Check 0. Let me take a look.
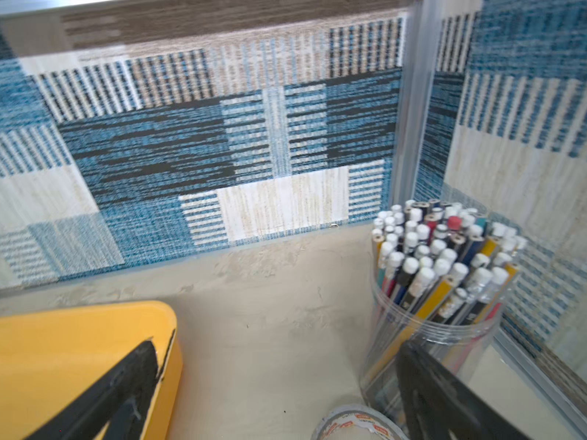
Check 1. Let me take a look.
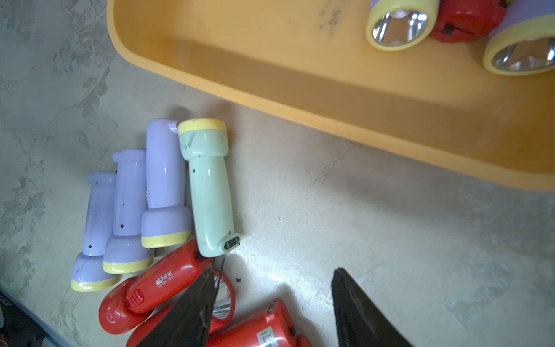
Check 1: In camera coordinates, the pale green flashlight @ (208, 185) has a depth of 18.7 cm.
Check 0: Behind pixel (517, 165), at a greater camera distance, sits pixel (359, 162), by 18.6 cm.
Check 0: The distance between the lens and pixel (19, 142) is 35.7 cm.
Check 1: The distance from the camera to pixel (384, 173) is 17.7 cm.
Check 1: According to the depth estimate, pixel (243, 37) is 21.1 cm from the camera.
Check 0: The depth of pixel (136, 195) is 43.1 cm.
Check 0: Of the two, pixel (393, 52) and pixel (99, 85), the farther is pixel (393, 52).
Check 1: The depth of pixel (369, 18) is 15.2 cm.
